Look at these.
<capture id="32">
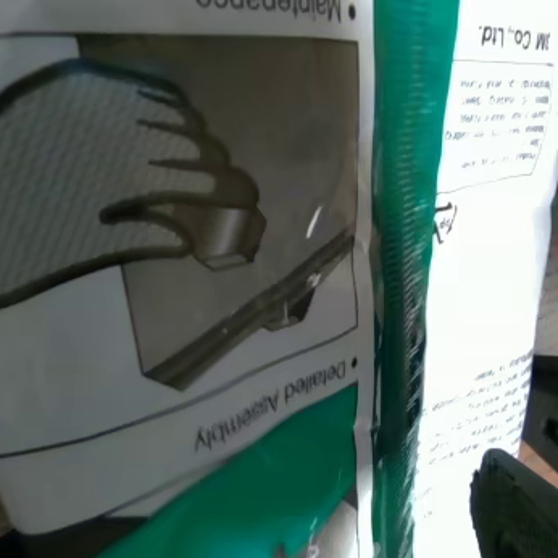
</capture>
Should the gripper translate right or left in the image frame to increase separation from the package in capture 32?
right
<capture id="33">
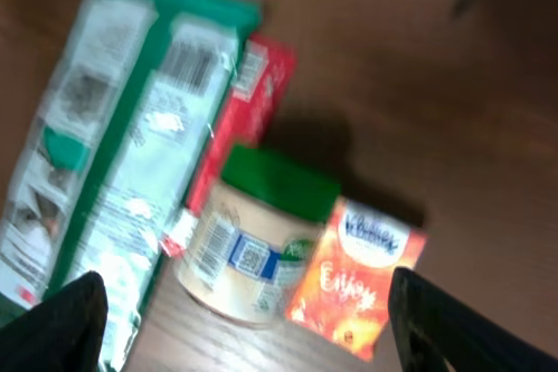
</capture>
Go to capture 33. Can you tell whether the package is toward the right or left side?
right
